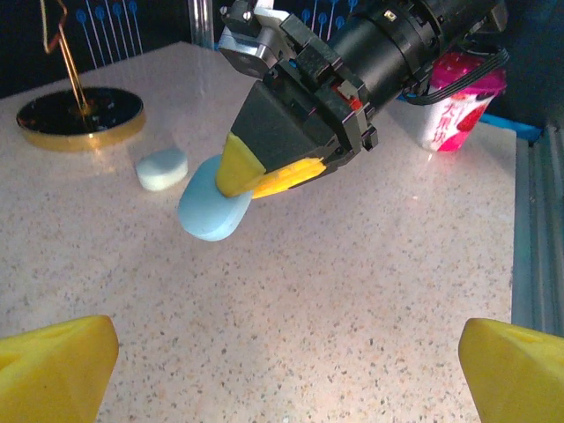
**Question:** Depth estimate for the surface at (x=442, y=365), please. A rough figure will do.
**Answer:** 10in.

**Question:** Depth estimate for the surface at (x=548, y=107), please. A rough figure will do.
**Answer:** 22in.

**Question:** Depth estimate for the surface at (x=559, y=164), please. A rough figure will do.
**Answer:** 19in.

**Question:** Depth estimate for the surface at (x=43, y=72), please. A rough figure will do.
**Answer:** 22in.

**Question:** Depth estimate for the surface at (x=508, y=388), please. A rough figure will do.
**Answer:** 3in.

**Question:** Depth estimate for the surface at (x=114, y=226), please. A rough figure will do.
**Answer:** 13in.

